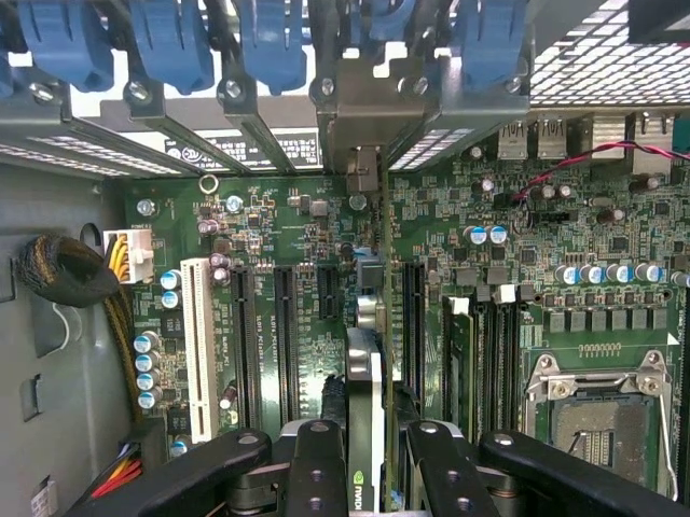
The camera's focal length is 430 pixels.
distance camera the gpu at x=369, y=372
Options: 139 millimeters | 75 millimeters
139 millimeters
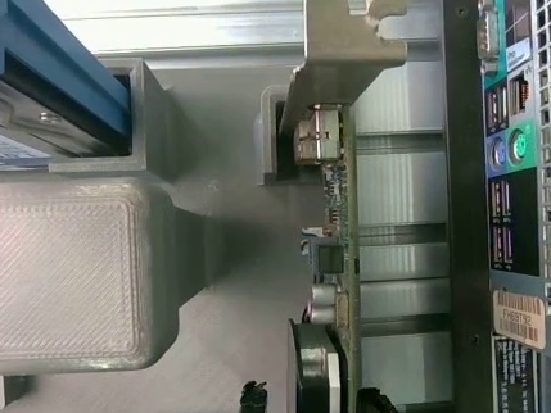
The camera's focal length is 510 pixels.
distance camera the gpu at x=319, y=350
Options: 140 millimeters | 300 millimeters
140 millimeters
